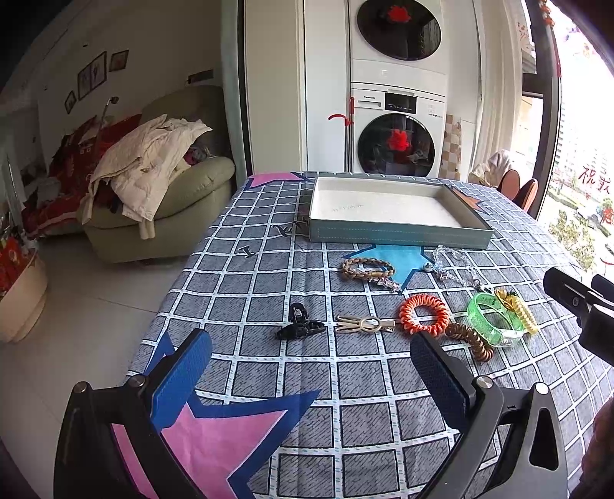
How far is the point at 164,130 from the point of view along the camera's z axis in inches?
36.12

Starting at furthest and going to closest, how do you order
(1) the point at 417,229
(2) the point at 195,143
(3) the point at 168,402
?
(2) the point at 195,143 > (1) the point at 417,229 > (3) the point at 168,402

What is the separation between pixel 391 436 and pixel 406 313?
0.115 meters

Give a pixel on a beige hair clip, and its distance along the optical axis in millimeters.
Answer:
(364,324), 212 millimeters

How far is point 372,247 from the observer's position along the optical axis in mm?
315

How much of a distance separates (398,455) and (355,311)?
0.141m

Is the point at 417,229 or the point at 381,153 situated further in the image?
the point at 381,153

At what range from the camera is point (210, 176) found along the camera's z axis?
2.963 feet

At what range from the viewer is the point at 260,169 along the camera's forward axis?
3.792ft

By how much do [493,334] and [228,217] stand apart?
0.423 metres

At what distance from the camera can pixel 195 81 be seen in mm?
1415

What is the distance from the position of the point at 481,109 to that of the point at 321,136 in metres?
1.185

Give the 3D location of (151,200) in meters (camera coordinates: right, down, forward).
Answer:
(-0.671, -0.261, 0.816)

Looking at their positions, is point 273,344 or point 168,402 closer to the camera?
point 168,402

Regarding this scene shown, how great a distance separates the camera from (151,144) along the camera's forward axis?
2.727 ft

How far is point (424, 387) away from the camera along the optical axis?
0.512ft

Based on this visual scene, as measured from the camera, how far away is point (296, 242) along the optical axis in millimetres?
327

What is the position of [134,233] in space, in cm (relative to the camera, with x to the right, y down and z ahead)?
(-86.2, -14.3, 92.7)
